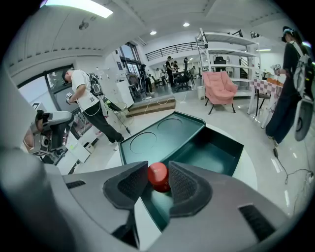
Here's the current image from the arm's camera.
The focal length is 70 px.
- If I'm looking through this camera, how far away is the pink armchair at <219, 86> (centimeters)?
= 132
- Work out whether point <209, 78> or point <210, 165> is the more distant one.
= point <209, 78>
- Given 300 centimetres, is point <96, 73> nearer the camera than that? Yes or no?
= Yes.
- Now determine: point <109, 74> or point <215, 115>, which is farther from the camera?
= point <109, 74>
- How far is the pink armchair at <219, 86> from point <215, 115> (centimeters)?
= 72
- Okay, point <170, 126> versus point <193, 105>: which one's closer to the camera?
= point <170, 126>
